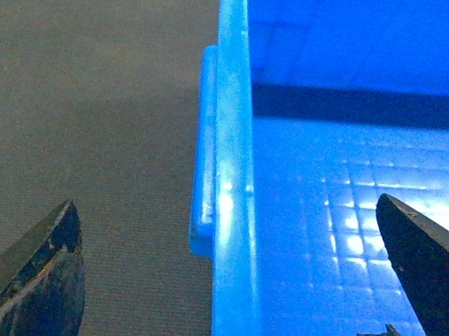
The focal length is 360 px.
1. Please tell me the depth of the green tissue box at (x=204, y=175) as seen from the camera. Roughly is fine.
Not in view.
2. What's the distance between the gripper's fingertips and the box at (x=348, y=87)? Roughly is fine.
314 millimetres.
